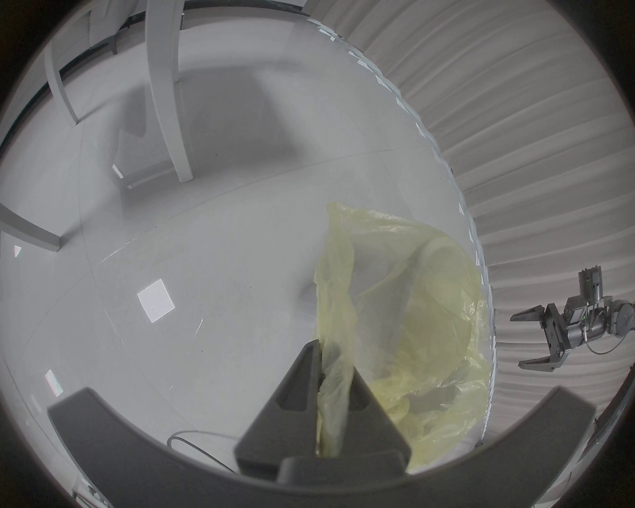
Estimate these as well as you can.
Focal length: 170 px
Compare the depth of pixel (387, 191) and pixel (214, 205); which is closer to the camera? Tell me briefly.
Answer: Comparing how far pixel (387, 191) and pixel (214, 205) are from the camera, the nearer is pixel (214, 205).
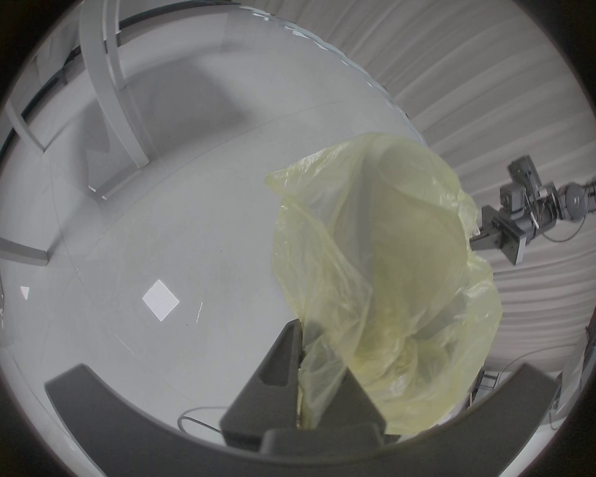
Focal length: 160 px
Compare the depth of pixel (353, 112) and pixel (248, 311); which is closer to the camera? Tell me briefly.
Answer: Comparing how far pixel (353, 112) and pixel (248, 311) are from the camera, the nearer is pixel (248, 311).
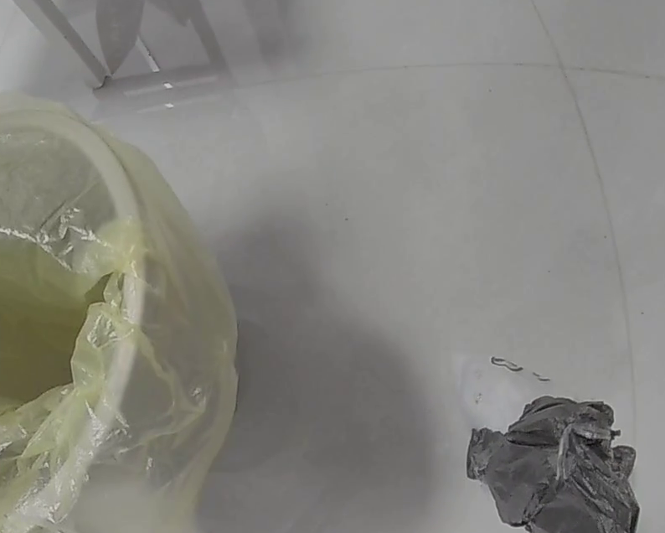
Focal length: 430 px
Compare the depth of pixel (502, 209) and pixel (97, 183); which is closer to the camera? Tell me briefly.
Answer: Comparing how far pixel (502, 209) and pixel (97, 183) are from the camera, the nearer is pixel (97, 183).
